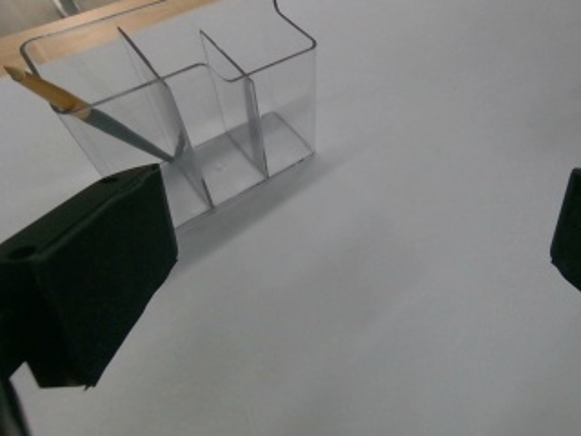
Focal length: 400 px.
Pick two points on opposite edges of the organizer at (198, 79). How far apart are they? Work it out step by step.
True span ≈ 12.7 cm
Edge pixels: (83, 146), (297, 28)
Span in pixels = √((297 − 83)² + (146 − 28)²) = 244 px
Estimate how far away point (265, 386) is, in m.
0.194
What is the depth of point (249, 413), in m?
0.187
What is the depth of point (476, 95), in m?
0.328
